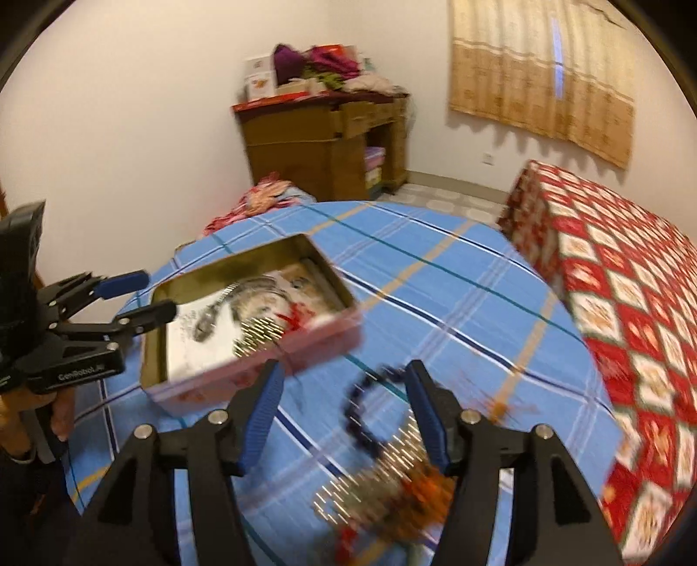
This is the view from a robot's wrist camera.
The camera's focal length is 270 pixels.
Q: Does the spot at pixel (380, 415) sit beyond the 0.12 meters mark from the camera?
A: Yes.
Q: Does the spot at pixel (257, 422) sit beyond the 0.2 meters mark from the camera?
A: No.
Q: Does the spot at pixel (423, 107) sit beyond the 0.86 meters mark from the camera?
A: Yes.
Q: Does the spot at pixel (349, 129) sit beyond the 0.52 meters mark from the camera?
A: Yes.
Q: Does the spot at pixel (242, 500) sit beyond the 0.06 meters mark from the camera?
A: Yes.
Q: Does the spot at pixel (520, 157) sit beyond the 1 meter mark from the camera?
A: Yes.
